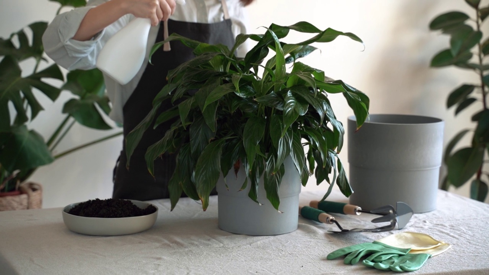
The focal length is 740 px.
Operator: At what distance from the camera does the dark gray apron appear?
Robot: 2.23 metres
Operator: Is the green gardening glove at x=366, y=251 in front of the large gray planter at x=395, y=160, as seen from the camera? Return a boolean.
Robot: True
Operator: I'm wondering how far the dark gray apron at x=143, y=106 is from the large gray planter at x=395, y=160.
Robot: 0.77 metres
